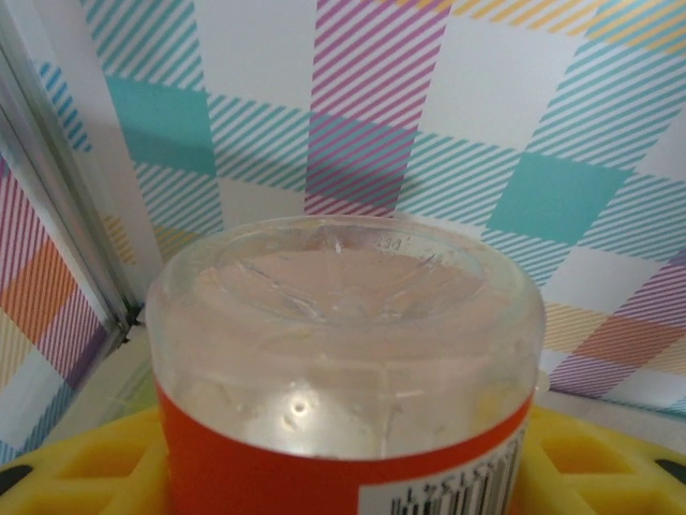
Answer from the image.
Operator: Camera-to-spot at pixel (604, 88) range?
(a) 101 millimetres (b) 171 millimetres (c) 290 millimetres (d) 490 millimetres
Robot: c
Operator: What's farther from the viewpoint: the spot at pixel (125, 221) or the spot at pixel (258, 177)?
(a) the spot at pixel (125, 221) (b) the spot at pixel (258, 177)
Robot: a
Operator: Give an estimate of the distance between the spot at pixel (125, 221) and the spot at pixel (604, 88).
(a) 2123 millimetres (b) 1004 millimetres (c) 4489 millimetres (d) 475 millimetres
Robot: d
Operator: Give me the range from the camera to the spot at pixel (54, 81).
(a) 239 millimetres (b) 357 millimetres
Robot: b
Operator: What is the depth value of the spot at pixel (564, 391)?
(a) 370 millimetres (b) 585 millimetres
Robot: b
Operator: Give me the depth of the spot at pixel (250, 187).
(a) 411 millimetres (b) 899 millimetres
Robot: a
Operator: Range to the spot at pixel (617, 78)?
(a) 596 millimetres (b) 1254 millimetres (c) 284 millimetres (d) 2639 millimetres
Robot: c
